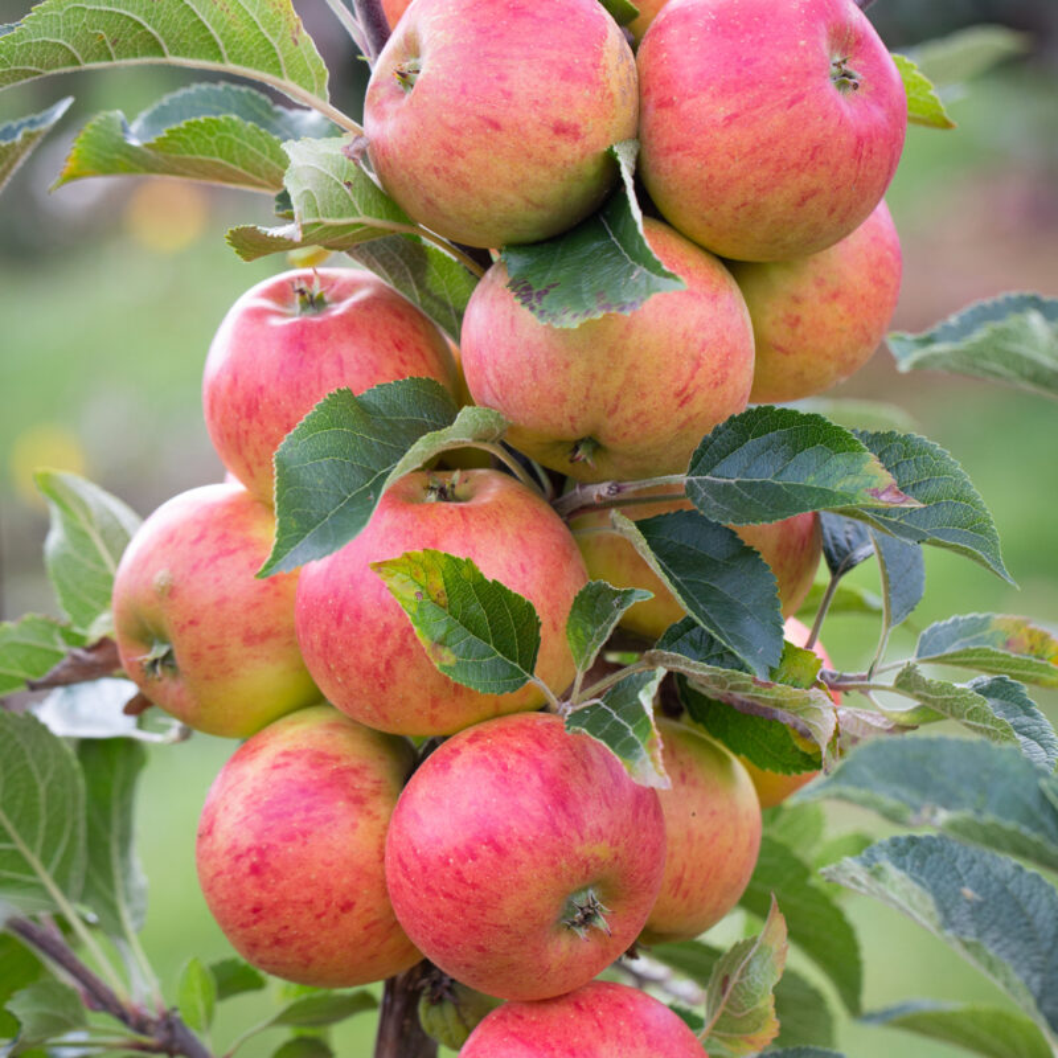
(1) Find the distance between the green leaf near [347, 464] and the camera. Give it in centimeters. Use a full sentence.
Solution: Relative to the camera, the green leaf near [347, 464] sits at a depth of 45.2 centimeters.
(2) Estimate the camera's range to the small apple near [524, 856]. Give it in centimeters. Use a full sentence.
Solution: The range from the camera to the small apple near [524, 856] is 43.8 centimeters.
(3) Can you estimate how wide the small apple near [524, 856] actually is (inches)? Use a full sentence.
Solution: The estimated width of the small apple near [524, 856] is 2.7 inches.
